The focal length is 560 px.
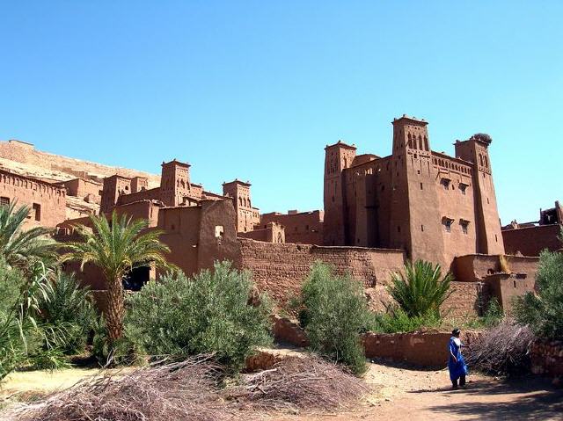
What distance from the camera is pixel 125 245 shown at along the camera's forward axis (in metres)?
17.1

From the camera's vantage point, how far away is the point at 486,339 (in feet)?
46.7

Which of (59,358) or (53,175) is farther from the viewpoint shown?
(53,175)

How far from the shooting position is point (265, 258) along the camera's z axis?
22422 millimetres

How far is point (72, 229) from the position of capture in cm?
2877

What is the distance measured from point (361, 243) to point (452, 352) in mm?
17062

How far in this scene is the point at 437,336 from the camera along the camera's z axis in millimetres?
15570

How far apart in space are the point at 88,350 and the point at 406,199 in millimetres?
16490

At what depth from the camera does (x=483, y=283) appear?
1035 inches

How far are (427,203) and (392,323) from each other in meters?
11.5

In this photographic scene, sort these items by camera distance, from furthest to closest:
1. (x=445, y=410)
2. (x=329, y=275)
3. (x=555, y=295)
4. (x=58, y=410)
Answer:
(x=329, y=275), (x=555, y=295), (x=445, y=410), (x=58, y=410)

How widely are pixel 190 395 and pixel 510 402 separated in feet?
18.9

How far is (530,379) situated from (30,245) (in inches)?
556

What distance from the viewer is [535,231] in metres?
32.8

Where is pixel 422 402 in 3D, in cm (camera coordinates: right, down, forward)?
(276, 375, 1098)

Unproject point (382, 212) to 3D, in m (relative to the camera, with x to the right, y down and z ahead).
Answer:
(5.32, 0.09, 29.66)

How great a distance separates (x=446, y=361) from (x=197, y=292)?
23.4 feet

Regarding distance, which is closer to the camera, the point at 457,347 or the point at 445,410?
the point at 445,410

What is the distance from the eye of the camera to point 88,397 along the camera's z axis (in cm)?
801

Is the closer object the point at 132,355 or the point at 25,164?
the point at 132,355

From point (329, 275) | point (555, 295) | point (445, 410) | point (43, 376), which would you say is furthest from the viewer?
point (329, 275)

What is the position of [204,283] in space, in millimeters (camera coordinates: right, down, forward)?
(-1856, 1760, 13547)

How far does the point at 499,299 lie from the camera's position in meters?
25.5
